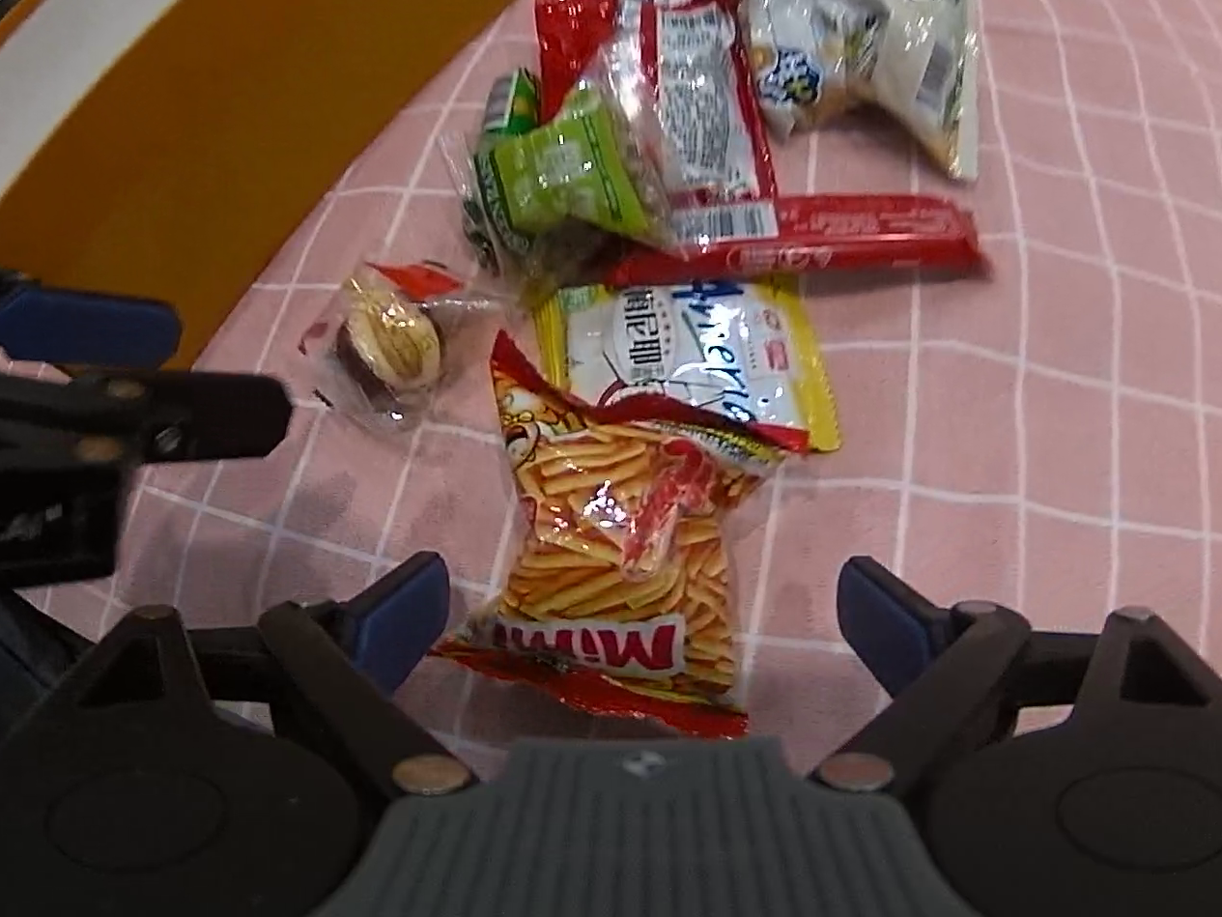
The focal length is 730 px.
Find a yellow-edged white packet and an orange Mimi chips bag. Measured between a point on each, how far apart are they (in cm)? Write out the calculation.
Yellow-edged white packet: pixel (728, 347), depth ≈ 21.7 cm
Orange Mimi chips bag: pixel (610, 613), depth ≈ 15.2 cm
Gap in the image plane ≈ 7.0 cm
Depth gap = 21.7 − 15.2 = 6.5 cm
Straight-line distance = √(gap in the image plane² + depth gap²) = √(7.0² + 6.5²) = 9.6 cm
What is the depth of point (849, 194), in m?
0.22
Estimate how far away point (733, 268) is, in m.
0.22
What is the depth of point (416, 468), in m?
0.22
